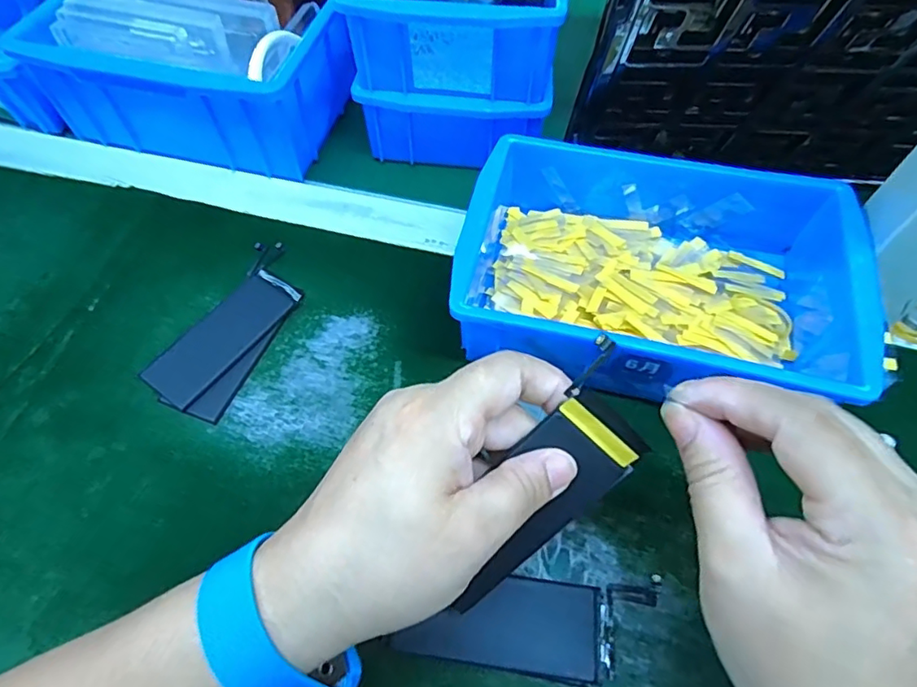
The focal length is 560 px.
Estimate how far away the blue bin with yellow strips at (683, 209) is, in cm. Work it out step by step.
Edges: (453, 253), (884, 314)
Real span ~ 24.6 cm
Span in pixels = sqrt((884 - 453)**2 + (314 - 253)**2) = 435 px
Depth = focal length * real span / span in pixels = 560 * 24.6 / 435 = 31.7 cm
